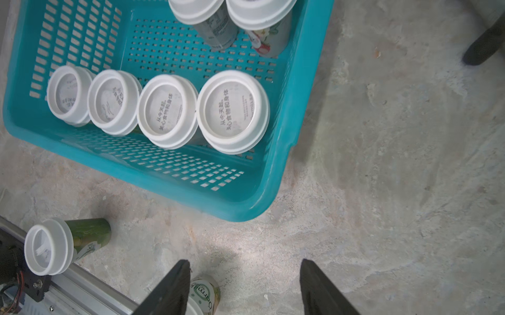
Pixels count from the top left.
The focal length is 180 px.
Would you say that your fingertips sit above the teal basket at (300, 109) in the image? no
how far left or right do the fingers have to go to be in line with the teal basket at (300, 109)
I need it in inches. 1.5 inches to the right
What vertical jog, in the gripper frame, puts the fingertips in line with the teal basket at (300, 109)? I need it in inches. 2.6 inches up
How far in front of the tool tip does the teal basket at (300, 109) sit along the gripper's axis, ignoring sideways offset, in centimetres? 6.5 centimetres
